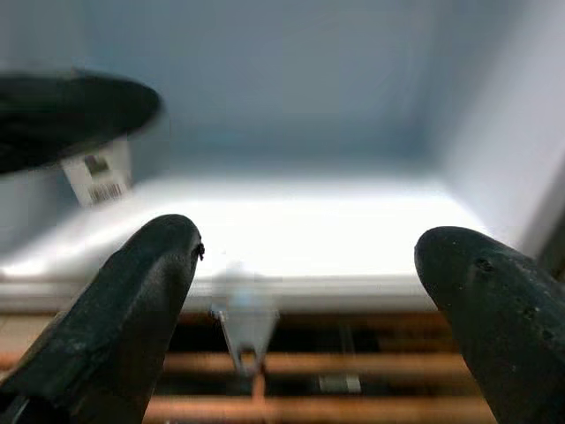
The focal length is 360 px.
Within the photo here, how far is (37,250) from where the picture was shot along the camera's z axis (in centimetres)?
25.6

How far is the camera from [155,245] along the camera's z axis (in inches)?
3.04

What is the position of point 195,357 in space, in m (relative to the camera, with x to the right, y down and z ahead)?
(-0.059, 0.100, 0.237)

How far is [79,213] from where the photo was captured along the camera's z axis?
0.947 feet

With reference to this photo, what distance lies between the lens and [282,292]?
237 mm

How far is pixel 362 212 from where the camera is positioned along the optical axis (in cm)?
28.9

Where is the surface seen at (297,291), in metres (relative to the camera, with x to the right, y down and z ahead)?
(0.010, 0.055, 0.237)

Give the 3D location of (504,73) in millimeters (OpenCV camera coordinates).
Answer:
(139, -84, 222)

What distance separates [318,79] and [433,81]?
0.354 feet

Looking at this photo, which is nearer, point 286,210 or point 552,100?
point 552,100

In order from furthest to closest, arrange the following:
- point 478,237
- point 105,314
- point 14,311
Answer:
point 14,311
point 478,237
point 105,314

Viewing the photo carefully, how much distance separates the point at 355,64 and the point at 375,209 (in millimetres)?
152

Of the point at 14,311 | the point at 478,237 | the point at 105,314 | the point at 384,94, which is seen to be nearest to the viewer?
the point at 105,314

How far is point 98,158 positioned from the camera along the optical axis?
0.932 ft

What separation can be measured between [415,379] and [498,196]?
131 millimetres

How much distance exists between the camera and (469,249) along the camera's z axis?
0.08 m

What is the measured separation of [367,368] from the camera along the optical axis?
0.753 feet

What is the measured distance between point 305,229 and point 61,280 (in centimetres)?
17.4

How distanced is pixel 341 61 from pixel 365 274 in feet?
0.70

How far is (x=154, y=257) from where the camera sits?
0.07 metres

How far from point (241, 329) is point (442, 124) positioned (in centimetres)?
23.5

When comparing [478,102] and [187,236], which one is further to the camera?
[478,102]
